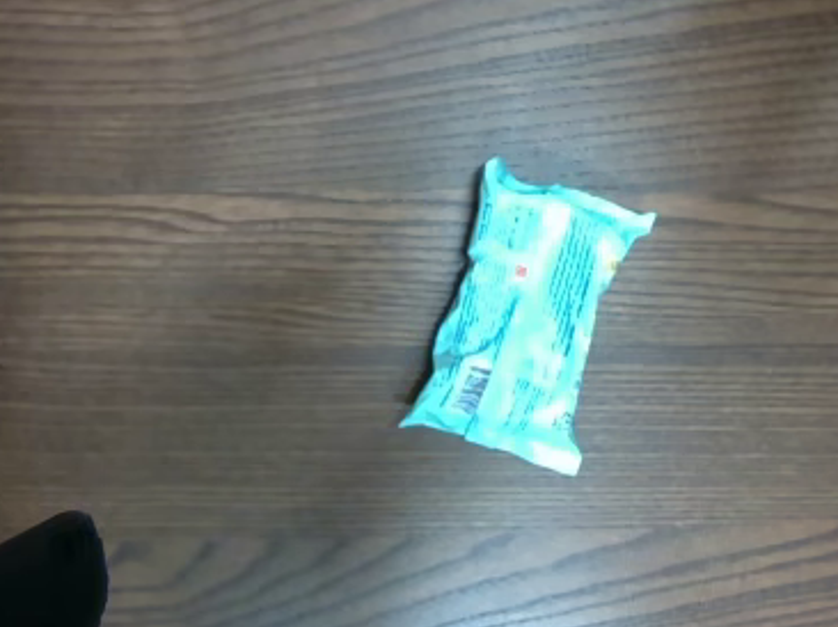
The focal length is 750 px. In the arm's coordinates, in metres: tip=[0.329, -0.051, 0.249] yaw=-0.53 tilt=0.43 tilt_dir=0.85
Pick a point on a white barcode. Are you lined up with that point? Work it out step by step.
White barcode: at (475, 381)
Going straight down, the gripper lands at: (431, 350)
Offset right in the image ≈ 0.019 m
Offset up in the image ≈ -0.012 m
Image right, in the arm's axes = (cos(yaw), sin(yaw)) = (cos(-0.53), sin(-0.53)) = (0.863, -0.506)
Image up, in the arm's axes = (-sin(yaw), cos(yaw)) = (0.506, 0.863)
Move = offset right * image right + offset up * image up = 0.019 * (0.863, -0.506) + (-0.012) * (0.506, 0.863) = (0.010, -0.020) m
Goal = tip + move = (0.329, -0.051) + (0.010, -0.020) = (0.339, -0.071) m
Distance to move = sqrt(0.010^2 + (-0.020)^2) = 0.022 m
Lined up (within 0.02 m)? 0.022 >= 0.02, so no
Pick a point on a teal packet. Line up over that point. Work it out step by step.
Teal packet: at (552, 241)
Going straight down, the gripper lands at: (431, 350)
Offset right in the image ≈ 0.052 m
Offset up in the image ≈ 0.049 m
Image right, in the arm's axes = (cos(yaw), sin(yaw)) = (cos(-0.53), sin(-0.53)) = (0.863, -0.506)
Image up, in the arm's axes = (-sin(yaw), cos(yaw)) = (0.506, 0.863)
Move = offset right * image right + offset up * image up = 0.052 * (0.863, -0.506) + 0.049 * (0.506, 0.863) = (0.070, 0.016) m
Goal = tip + move = (0.329, -0.051) + (0.070, 0.016) = (0.399, -0.035) m
Distance to move = sqrt(0.070^2 + 0.016^2) = 0.072 m
Already lined up (within 0.02 m)? 0.072 >= 0.02, so no
